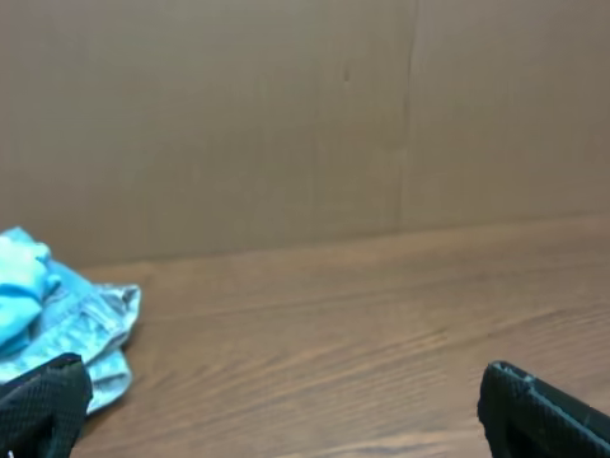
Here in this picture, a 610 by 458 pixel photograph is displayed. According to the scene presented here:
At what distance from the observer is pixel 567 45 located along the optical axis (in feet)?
2.183

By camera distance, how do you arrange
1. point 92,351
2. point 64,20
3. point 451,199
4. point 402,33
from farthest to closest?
point 451,199 > point 402,33 > point 64,20 > point 92,351

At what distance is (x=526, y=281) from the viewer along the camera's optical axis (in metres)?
0.570

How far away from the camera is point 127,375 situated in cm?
35.7

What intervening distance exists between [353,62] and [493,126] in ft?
0.875

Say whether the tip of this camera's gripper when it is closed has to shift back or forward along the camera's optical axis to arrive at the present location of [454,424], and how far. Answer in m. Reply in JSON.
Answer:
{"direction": "forward", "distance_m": 0.257}

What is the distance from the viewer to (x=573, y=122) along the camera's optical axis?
72.4 cm

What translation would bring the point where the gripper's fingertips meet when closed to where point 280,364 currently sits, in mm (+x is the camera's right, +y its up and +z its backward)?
(-20, -103, -321)

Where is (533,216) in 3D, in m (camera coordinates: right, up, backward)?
(0.422, 0.022, -0.781)

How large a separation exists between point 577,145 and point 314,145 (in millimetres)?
482

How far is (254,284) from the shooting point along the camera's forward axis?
563 millimetres

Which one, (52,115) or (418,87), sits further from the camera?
(418,87)

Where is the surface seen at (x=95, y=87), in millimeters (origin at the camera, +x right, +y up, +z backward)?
(-274, 185, -525)

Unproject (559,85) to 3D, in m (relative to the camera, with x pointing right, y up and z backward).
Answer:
(0.416, 0.234, -0.690)

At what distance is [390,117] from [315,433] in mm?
468

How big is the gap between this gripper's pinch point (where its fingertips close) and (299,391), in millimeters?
312

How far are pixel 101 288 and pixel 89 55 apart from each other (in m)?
0.300

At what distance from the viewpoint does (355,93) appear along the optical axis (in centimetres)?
61.1

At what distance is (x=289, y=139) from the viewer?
0.613 meters

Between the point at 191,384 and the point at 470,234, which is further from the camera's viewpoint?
the point at 470,234

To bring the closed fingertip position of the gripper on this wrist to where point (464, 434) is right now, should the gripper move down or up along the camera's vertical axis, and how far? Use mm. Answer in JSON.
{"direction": "down", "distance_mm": 135}

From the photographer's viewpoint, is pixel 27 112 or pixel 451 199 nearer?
pixel 27 112

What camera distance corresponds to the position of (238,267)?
60.6 centimetres

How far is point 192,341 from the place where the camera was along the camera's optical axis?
0.449 metres

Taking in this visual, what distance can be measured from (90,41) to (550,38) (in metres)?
0.670

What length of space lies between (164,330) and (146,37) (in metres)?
0.367

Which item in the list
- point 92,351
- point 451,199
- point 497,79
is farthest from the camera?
point 451,199
